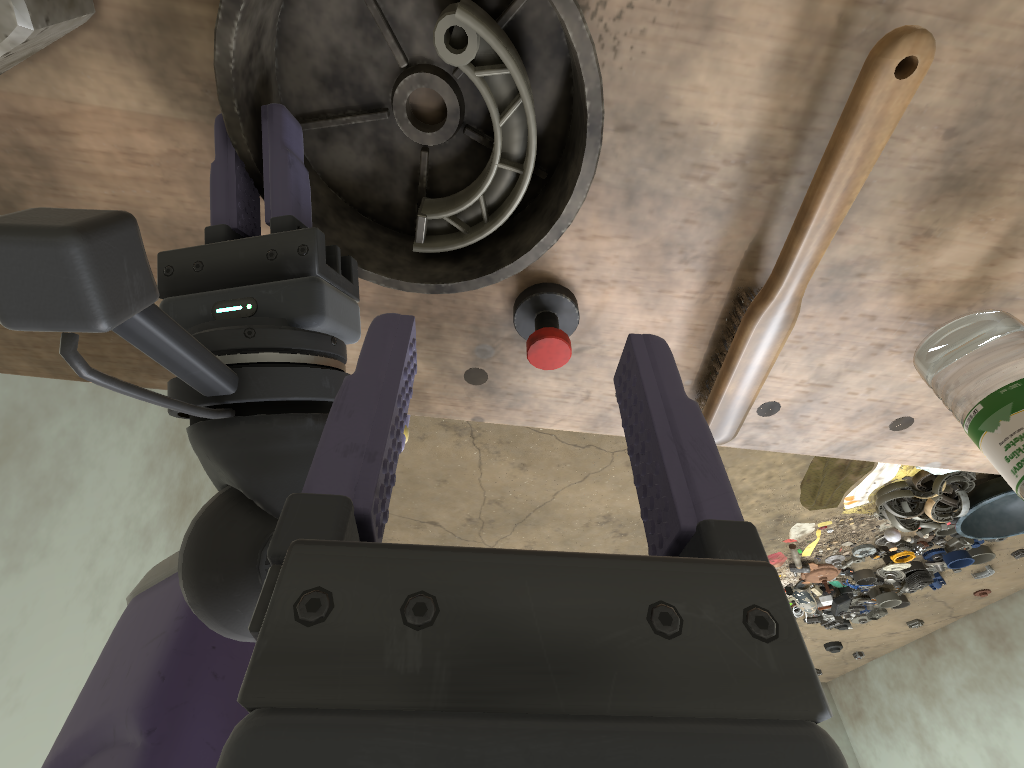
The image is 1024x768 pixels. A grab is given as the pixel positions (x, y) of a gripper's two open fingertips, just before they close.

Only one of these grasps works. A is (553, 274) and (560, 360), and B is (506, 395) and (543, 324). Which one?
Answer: A

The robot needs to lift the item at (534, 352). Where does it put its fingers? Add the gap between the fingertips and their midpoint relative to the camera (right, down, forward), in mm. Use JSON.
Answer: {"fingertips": [[509, 324], [583, 318]], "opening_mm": 48, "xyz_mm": [22, -41, 324]}

